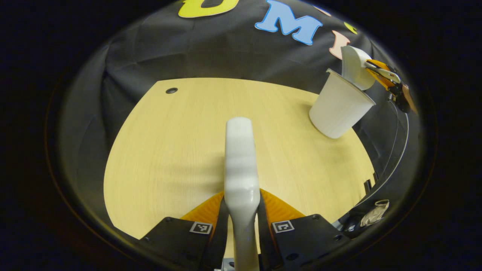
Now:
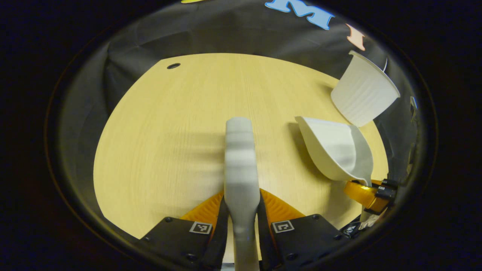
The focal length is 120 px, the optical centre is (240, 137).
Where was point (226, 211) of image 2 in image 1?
on the gripper
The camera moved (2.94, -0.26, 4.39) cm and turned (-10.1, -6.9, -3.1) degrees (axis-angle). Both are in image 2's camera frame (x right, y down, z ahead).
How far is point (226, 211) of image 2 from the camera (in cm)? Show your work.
In image 1: it moves with the camera, so can't triangulate
Estimated depth: about 9.8 cm
